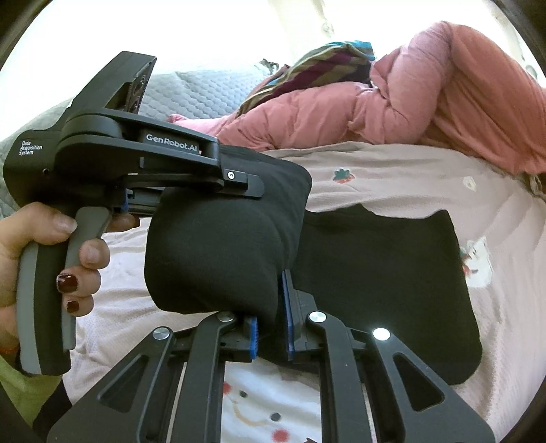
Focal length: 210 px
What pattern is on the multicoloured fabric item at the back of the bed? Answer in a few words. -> Coloured stripes
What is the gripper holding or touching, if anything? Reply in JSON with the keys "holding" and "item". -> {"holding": true, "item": "black fabric"}
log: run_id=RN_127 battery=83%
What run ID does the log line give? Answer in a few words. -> RN_127
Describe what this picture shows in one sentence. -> A hand-held black gripper is holding up black fabric over a bed with a pale printed sheet and a bunched pink cover, with more black fabric lying on the bed.
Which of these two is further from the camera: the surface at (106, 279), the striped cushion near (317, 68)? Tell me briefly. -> I'd go with the striped cushion near (317, 68).
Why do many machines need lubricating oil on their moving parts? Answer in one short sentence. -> Oil reduces friction and wear between the moving parts.
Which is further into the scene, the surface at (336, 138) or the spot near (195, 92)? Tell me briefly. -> The spot near (195, 92), it's more distant.
